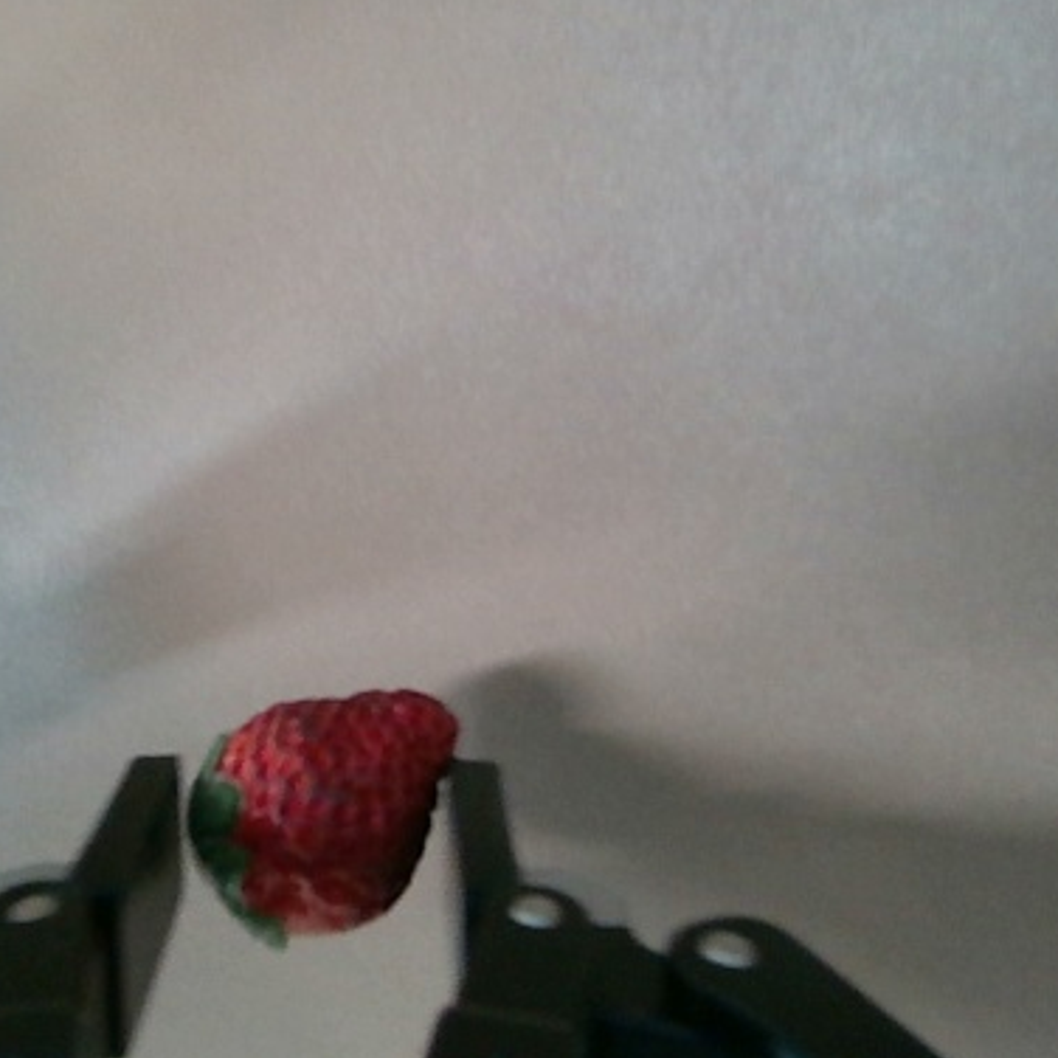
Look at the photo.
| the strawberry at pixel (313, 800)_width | 0.033 m. |
